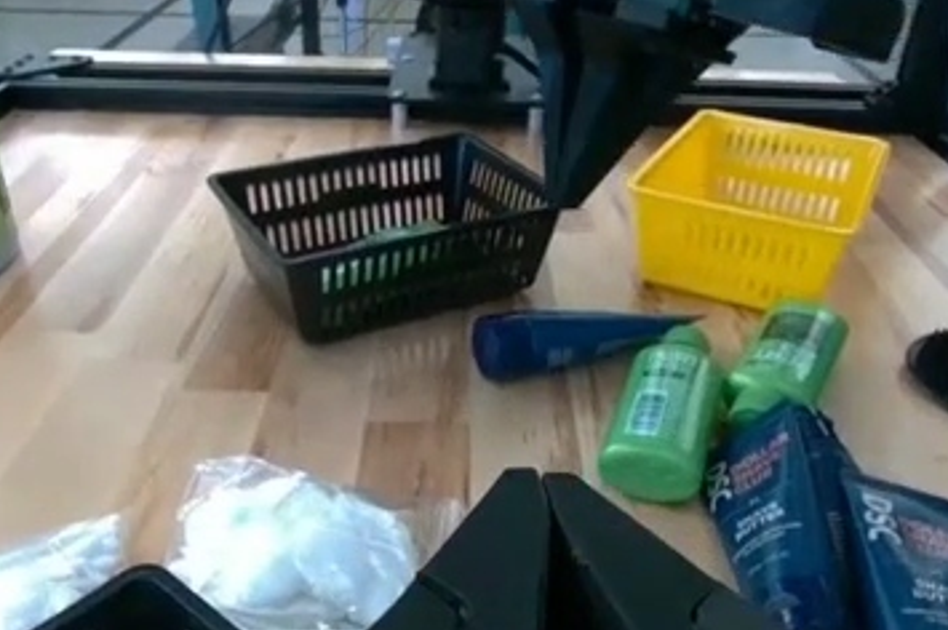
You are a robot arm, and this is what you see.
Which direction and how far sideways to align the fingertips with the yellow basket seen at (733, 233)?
Right 12.0 cm
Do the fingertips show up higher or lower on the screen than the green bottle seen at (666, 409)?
Lower
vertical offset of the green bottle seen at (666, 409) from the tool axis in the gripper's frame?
Down 6.9 cm
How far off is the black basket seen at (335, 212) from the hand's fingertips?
39.0 cm
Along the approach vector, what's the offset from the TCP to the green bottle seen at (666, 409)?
21.0 cm
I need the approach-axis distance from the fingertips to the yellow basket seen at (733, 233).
32.9 cm
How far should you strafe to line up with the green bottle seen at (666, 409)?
Right 6.5 cm
